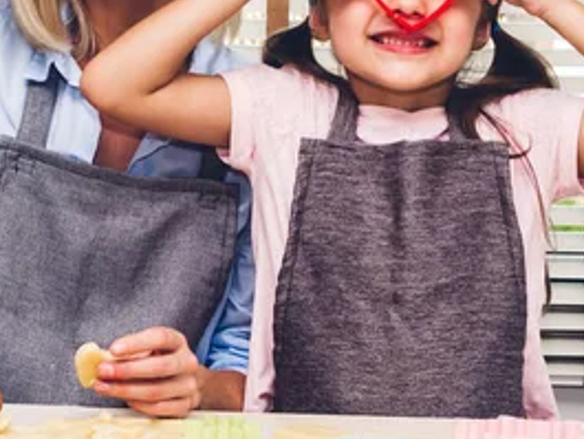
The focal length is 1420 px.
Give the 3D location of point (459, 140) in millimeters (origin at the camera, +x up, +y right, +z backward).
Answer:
(108, 227, -1951)

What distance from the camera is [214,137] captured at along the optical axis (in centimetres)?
200

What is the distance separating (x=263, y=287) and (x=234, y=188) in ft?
0.51

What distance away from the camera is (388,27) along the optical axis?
6.33 ft

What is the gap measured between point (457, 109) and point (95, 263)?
1.80ft

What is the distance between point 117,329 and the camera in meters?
1.97

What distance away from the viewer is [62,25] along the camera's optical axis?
82.8 inches

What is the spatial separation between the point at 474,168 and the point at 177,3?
47cm

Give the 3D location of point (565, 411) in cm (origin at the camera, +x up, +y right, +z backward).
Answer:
(-40, 57, -302)

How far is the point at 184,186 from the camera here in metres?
1.99

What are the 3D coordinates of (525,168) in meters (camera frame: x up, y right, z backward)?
(0.07, 0.32, -1.98)

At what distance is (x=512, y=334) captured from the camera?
191 centimetres

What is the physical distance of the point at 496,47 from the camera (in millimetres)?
2160

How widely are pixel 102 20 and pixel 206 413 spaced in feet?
2.49

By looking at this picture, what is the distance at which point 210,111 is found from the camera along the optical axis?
6.49 feet

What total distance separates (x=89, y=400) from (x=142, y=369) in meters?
0.40

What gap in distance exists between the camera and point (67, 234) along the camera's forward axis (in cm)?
192

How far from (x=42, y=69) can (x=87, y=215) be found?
26cm
